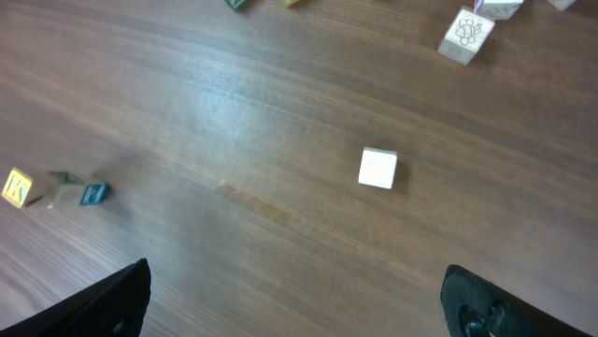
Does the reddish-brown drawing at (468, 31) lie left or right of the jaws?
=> right
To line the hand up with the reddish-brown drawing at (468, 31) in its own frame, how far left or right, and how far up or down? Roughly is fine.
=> right 0.15 m / up 0.07 m
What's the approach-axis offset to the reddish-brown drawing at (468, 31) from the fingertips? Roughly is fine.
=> approximately 0.22 m
